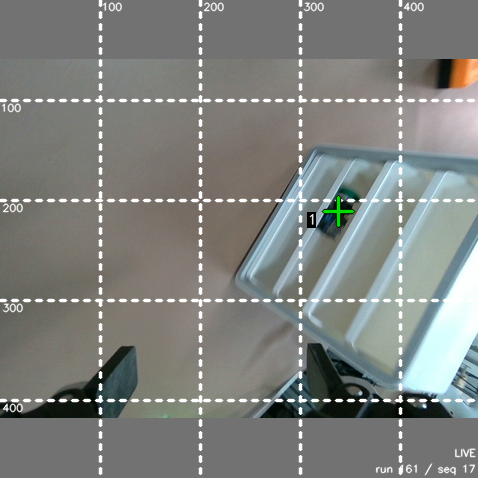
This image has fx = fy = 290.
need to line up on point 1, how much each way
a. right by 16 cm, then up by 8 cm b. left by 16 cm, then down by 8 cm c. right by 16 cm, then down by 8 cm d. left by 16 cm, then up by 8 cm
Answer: a
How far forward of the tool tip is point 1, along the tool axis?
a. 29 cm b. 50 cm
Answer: a
